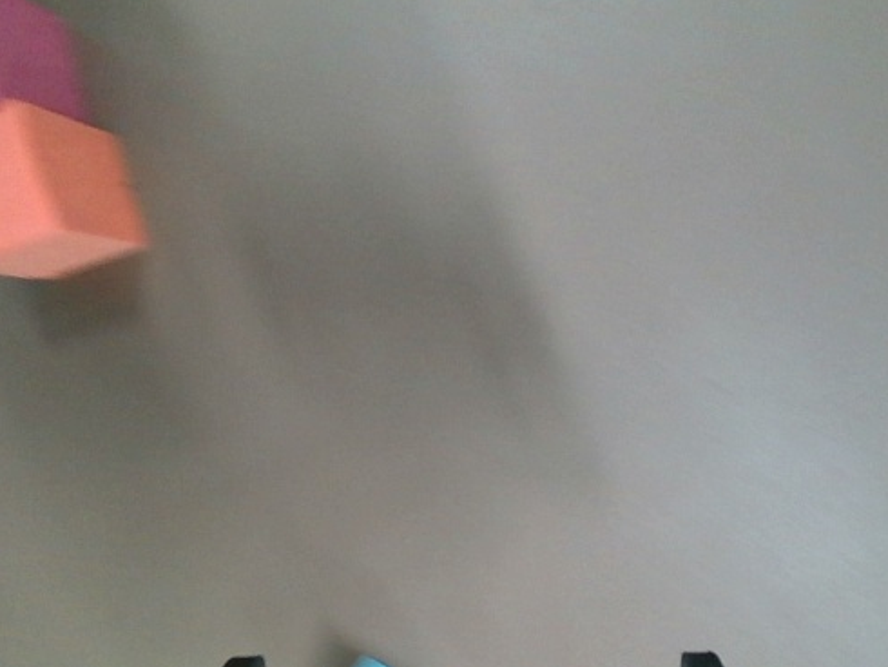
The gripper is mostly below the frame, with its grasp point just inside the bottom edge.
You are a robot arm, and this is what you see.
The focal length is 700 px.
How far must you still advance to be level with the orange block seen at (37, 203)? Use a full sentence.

The along-axis distance from the fingertips to the orange block seen at (37, 203) works out to 6.4 inches.

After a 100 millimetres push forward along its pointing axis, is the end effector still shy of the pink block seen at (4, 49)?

Yes.

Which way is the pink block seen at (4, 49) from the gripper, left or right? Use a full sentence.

In this image, the pink block seen at (4, 49) sits on the gripper's left.

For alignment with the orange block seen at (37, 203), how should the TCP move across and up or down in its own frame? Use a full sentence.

To line the gripper up with the orange block seen at (37, 203) in its own frame, it should move 8.0 inches to the left and 5.2 inches up.

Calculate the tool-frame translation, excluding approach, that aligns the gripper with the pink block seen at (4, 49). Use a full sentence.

To line the gripper up with the pink block seen at (4, 49) in its own frame, it should move 8.7 inches to the left and 8.0 inches up.

